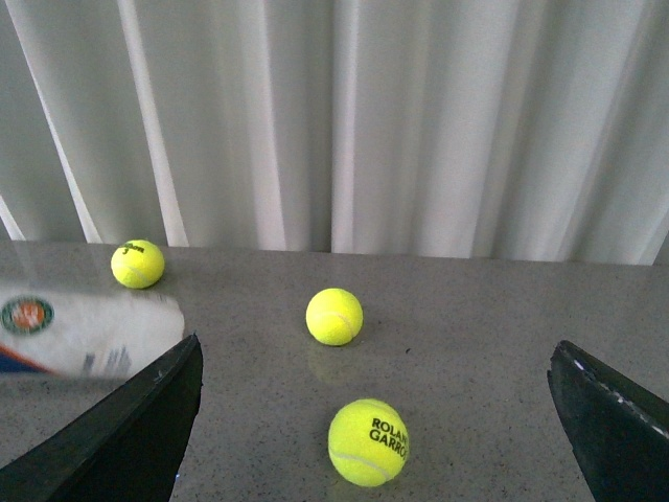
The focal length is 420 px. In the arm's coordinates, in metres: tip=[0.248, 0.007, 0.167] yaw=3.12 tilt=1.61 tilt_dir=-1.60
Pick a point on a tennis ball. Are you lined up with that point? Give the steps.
Tennis ball: pixel (368, 438)
Where the gripper would land if lowered vertically: below the picture
Error right in the picture ≈ 0.013 m
Error up in the picture ≈ 0.145 m
Picture right, in the arm's axes = (cos(yaw), sin(yaw)) = (cos(3.12), sin(3.12)) = (-1.000, 0.022)
Picture up, in the arm's axes = (-sin(yaw), cos(yaw)) = (-0.022, -1.000)
Move = error right · picture right + error up · picture up = 0.013 · (-1.000, 0.022) + 0.145 · (-0.022, -1.000) = (-0.016, -0.145) m
Goal = tip + move = (0.248, 0.007) + (-0.016, -0.145) = (0.232, -0.138) m
Length of the move = √((-0.016)² + (-0.145)²) = 0.146 m
Lined up (within 0.02 m)? 0.146 ≥ 0.02, so no
